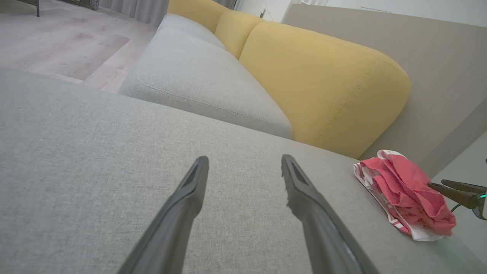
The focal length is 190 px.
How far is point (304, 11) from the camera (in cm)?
138.4
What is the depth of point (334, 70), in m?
0.638
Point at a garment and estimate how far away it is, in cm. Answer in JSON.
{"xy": [407, 190], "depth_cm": 31.1}
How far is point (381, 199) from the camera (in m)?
0.353
